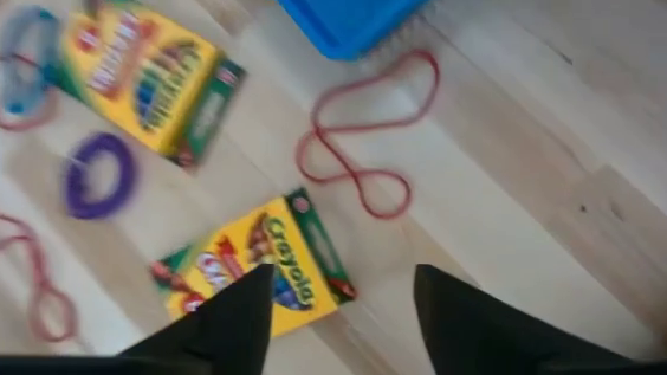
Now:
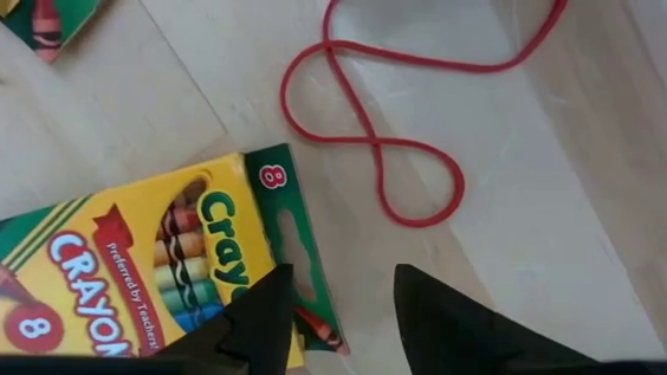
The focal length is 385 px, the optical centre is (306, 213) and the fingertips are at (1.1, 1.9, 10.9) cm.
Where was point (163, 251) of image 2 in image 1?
[251, 254]
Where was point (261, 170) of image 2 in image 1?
[295, 203]
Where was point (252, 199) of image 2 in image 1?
[292, 219]
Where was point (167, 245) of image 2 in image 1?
[253, 250]
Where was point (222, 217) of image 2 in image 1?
[278, 230]
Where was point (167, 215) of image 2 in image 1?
[250, 235]
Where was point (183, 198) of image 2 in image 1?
[257, 224]
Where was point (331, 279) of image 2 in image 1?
[343, 257]
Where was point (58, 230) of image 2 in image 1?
[200, 252]
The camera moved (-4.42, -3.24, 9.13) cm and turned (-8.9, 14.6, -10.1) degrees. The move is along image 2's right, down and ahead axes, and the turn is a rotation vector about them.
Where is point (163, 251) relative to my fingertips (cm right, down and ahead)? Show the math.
In image 1: (251, 254)
Lens distortion: small
Corrected for the turn = (251, 254) rotated by (8.9, -14.6, 10.1) degrees = (144, 175)
Shift in y = 175 - 251 = -76 px
Pixels from centre = 175 - 213 = -38 px
Depth = (focal length × move down - pixels from centre × move ahead) / shift = (385 × (-3.24) - (-38) × 9.13) / (-76) = (-1247.4 - (-346.94)) / (-76) = -900.46 / (-76) = 11.8 cm
Right of the camera = (x - centre x) × depth / focal length = (163 - 306) × 11.8 / 385 = -4.4 cm
Down from the camera = (y - centre y) × depth / focal length = (251 - 213) × 11.8 / 385 = 1.2 cm
Offset = (right, down, depth) - fingertips = (-4.4, 1.2, 11.8) - (1.1, 1.9, 10.9) = (-5.5, -0.7, 0.9) cm
Is that point where the fingertips would close? no
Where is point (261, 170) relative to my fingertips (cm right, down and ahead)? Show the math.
In image 1: (295, 203)
Lens distortion: small
Corrected for the turn = (295, 203) rotated by (8.9, -14.6, 10.1) degrees = (201, 130)
Shift in x = 201 - 261 = -60 px
Pixels from centre = 201 - 306 = -105 px
Depth = (focal length × move right - pixels from centre × move ahead) / shift = (385 × (-4.42) - (-105) × 9.13) / (-60) = (-1701.7 - (-958.65)) / (-60) = -743.05 / (-60) = 12.4 cm
Right of the camera = (x - centre x) × depth / focal length = (261 - 306) × 12.4 / 385 = -1.4 cm
Down from the camera = (y - centre y) × depth / focal length = (170 - 213) × 12.4 / 385 = -1.4 cm
Offset = (right, down, depth) - fingertips = (-1.4, -1.4, 12.4) - (1.1, 1.9, 10.9) = (-2.5, -3.3, 1.5) cm
Is that point where the fingertips would close? no
